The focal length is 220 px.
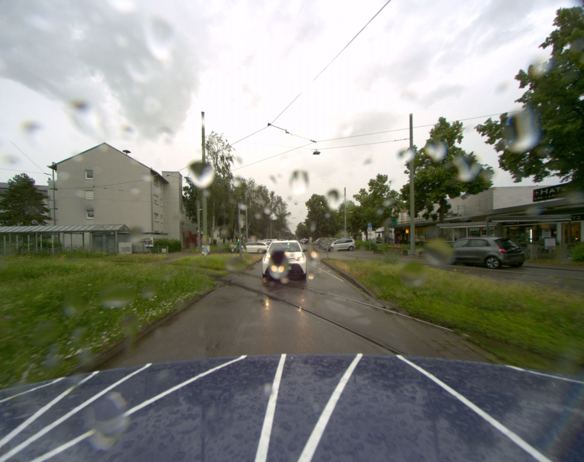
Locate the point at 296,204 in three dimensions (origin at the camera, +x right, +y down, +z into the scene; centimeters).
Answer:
(65, -493, 4201)

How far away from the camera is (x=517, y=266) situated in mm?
11196

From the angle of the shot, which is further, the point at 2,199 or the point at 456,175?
the point at 2,199

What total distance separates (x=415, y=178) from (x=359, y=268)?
60.1 feet

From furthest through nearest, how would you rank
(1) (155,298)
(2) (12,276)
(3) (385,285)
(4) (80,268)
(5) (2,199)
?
(5) (2,199) > (4) (80,268) > (2) (12,276) > (3) (385,285) > (1) (155,298)

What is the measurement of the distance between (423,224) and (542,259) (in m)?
22.7

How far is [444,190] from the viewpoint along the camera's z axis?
2039 cm

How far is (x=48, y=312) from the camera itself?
131 inches

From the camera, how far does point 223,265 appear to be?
41.3 feet

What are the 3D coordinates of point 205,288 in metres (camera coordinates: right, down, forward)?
(-2.76, 1.83, 6.93)

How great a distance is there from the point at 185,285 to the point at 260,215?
49488 mm

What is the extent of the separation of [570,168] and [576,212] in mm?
9524

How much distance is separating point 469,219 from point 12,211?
81.8 m

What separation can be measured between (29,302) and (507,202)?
108 ft

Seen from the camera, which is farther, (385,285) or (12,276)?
(12,276)

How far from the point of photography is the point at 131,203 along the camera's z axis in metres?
30.3

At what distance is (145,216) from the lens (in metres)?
30.6

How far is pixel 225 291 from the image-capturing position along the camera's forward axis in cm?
728

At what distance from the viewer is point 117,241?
22.0m

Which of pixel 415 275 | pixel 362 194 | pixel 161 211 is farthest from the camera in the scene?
pixel 362 194

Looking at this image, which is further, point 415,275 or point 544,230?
point 544,230

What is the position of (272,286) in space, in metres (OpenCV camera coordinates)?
(-0.71, 1.99, 7.91)

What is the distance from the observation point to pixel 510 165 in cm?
1426
